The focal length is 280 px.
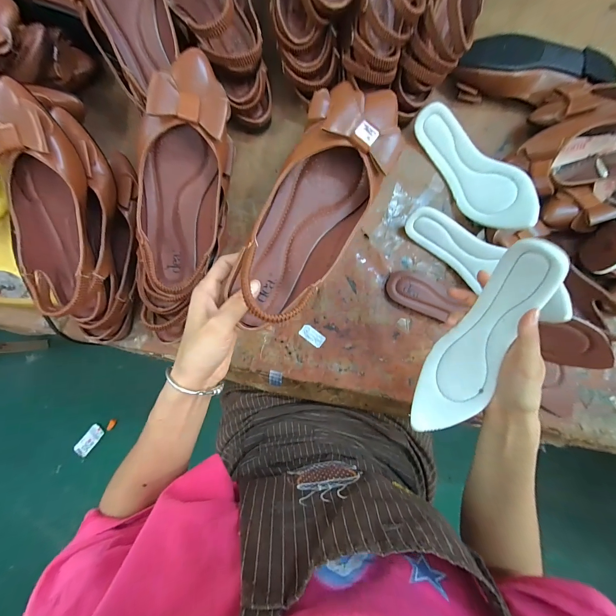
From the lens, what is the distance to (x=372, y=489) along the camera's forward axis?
10.67 inches

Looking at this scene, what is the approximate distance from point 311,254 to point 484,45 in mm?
454

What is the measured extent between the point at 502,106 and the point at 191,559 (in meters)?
0.71

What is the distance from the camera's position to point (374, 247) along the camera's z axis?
44.5 cm

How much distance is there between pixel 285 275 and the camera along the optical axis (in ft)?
0.92

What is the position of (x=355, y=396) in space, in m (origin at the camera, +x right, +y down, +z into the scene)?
(0.076, 0.141, 0.441)

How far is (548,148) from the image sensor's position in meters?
0.37

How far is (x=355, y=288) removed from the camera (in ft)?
1.46

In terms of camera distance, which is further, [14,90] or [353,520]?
[14,90]

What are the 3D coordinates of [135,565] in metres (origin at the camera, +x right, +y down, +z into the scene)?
(-0.120, 0.179, 0.194)

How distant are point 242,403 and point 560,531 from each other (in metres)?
1.89

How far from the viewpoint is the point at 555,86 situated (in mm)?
418

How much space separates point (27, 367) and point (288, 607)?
1.53 metres

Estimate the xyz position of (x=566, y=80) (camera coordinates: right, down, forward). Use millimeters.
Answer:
(382, -336, 410)

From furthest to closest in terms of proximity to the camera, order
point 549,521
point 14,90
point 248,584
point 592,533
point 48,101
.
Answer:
1. point 549,521
2. point 592,533
3. point 48,101
4. point 14,90
5. point 248,584

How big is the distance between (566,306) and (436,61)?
13.94 inches

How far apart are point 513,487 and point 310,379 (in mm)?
272

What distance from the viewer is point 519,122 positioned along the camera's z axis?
45.2 cm

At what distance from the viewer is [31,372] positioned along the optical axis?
1.16 metres

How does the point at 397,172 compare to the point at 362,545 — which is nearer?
the point at 362,545

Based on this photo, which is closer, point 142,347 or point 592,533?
point 142,347

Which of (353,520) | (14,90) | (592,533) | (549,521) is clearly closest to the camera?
(353,520)

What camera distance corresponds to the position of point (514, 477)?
0.30 metres
